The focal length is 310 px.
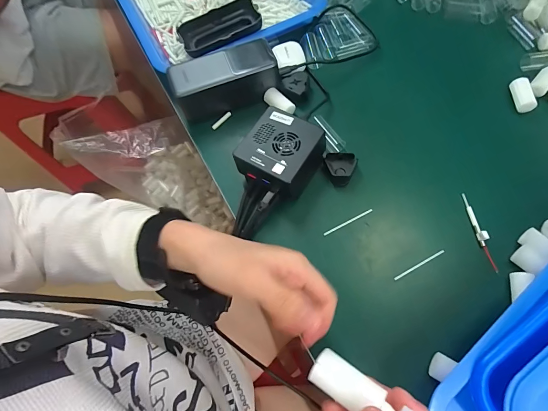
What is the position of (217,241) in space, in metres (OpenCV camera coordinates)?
(-0.040, 0.027, 0.234)

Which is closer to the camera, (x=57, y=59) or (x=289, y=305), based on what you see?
(x=289, y=305)

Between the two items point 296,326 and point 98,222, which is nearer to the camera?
point 296,326

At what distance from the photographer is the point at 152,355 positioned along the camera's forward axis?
0.295 metres

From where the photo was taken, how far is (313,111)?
1.243 ft

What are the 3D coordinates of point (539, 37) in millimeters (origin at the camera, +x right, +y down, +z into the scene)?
(361, -229, 386)

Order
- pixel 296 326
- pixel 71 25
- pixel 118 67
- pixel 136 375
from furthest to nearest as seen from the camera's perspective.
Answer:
1. pixel 118 67
2. pixel 71 25
3. pixel 136 375
4. pixel 296 326

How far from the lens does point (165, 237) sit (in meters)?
0.243

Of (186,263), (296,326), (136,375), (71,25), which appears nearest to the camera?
(296,326)

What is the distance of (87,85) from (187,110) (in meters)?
0.577

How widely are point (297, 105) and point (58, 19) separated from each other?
2.259ft

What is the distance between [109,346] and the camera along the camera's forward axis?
25.8 cm

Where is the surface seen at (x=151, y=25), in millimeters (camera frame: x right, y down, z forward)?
(-186, -279, 504)

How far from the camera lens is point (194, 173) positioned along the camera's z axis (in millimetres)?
1068

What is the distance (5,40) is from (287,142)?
2.298 feet

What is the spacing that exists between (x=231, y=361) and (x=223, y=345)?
2.4 centimetres

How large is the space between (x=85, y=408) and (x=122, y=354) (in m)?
0.072

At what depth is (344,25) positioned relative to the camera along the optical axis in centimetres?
46.6

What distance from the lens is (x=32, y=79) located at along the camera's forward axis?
29.66 inches

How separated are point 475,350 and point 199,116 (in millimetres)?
382

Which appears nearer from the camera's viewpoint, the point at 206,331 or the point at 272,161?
the point at 272,161

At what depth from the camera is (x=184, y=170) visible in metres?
1.072

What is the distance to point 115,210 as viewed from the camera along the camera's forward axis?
28.1 cm
